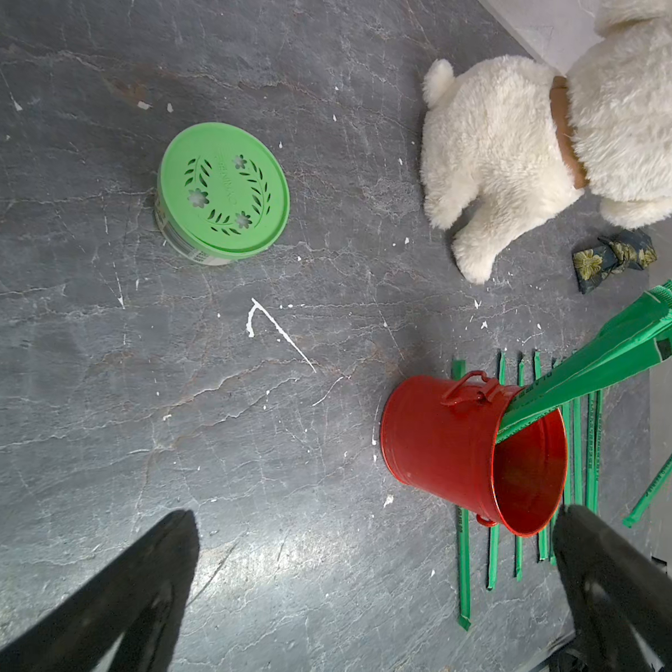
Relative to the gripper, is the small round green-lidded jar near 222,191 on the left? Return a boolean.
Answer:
True
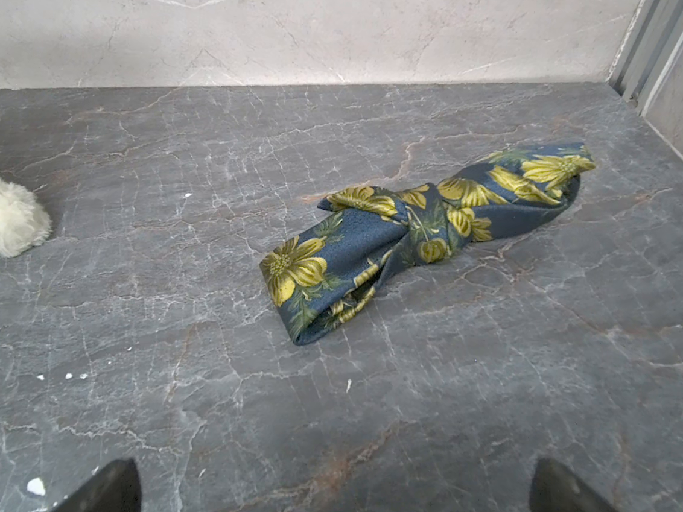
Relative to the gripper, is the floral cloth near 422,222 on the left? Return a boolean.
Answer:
False
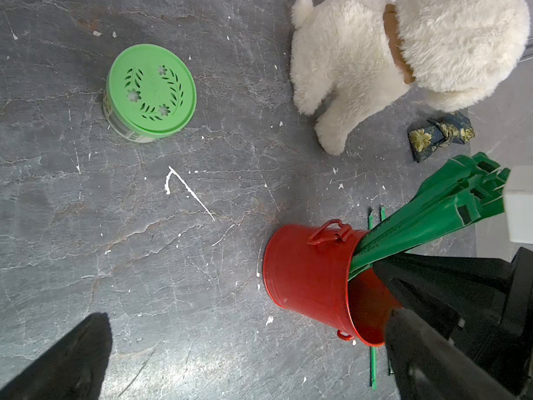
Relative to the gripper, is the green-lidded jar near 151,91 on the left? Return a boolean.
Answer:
True
